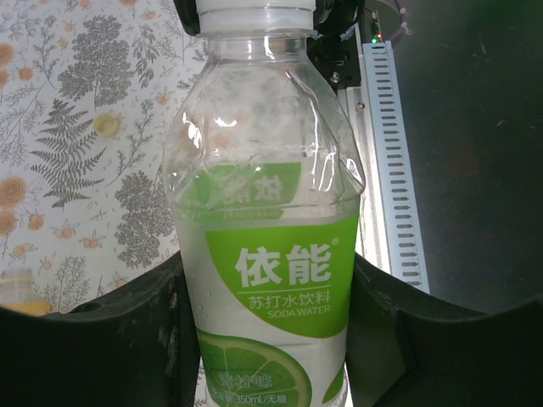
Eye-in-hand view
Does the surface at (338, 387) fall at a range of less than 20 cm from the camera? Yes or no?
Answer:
yes
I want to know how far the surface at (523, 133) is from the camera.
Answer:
about 41.6 cm
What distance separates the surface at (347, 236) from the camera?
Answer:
about 9.2 cm
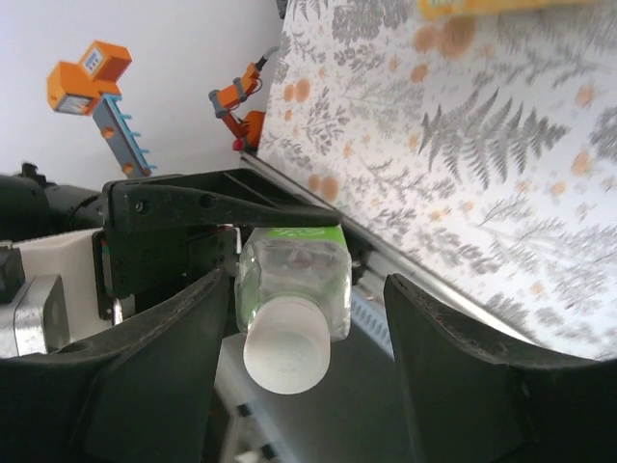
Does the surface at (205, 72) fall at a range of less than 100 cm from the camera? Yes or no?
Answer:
yes
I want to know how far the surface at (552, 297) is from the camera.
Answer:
about 35.0 cm
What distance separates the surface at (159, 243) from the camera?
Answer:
about 20.9 cm
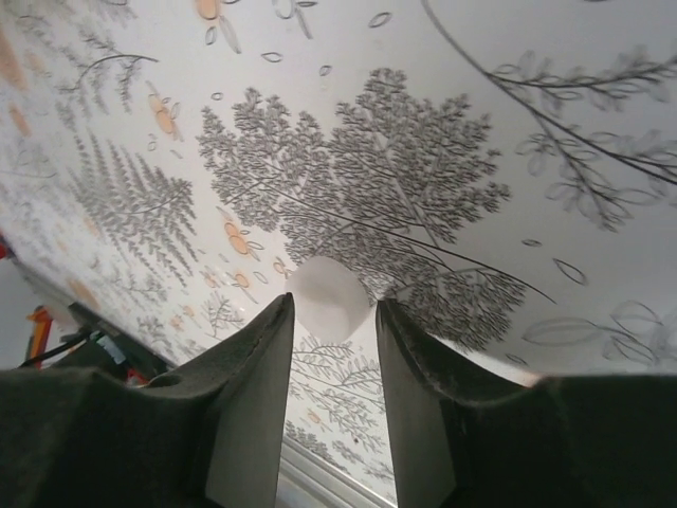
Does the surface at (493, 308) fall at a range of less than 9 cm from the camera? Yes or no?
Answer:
no
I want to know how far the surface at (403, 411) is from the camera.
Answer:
about 9.1 cm
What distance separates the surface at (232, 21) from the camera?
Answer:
about 12.3 cm
